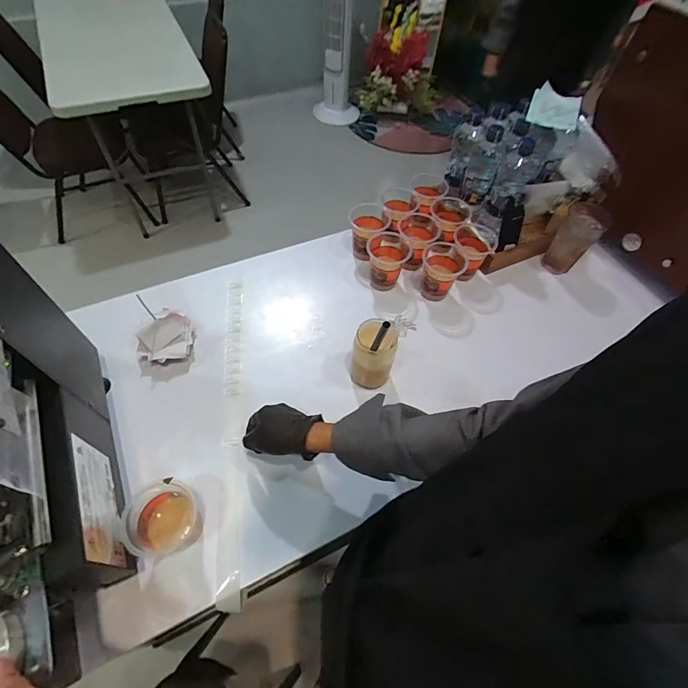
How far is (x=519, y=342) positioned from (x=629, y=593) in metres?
0.646

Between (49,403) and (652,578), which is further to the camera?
(49,403)

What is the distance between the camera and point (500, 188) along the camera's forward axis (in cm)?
82.5

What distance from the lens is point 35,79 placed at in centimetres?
186.1

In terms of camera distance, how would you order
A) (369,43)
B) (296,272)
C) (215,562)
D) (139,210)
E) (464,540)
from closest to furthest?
(464,540)
(215,562)
(296,272)
(139,210)
(369,43)

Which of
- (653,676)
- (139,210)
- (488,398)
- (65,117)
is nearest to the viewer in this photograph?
(653,676)

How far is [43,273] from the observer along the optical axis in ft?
6.248

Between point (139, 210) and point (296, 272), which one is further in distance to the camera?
point (139, 210)

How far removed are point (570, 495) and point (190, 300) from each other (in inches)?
27.96

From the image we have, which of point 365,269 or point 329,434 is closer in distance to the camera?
point 329,434

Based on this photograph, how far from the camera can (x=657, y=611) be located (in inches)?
6.84

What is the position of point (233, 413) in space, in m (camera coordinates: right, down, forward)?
(-0.192, 0.121, 0.673)

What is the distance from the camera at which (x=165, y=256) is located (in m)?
2.194

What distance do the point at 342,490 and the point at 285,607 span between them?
0.915 m

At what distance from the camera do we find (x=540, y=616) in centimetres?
22.7

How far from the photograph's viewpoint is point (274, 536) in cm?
58.1

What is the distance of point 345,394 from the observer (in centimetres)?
70.9

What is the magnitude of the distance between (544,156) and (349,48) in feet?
6.704

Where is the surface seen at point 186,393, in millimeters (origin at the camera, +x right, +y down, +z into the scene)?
(-280, 87, 689)

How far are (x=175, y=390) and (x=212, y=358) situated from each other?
0.289 feet

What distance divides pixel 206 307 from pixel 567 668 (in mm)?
744

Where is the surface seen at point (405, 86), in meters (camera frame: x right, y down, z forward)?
(0.364, -1.522, 2.296)

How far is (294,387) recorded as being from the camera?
2.384 ft
